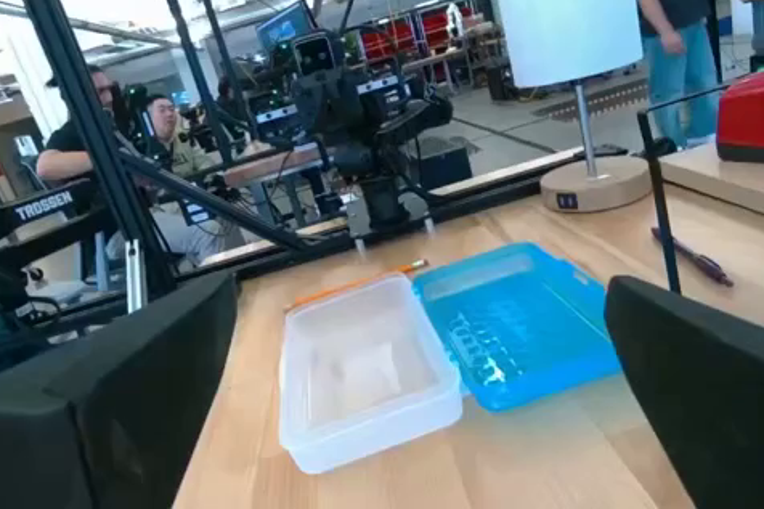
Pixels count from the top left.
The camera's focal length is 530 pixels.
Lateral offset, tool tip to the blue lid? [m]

right by 0.122 m

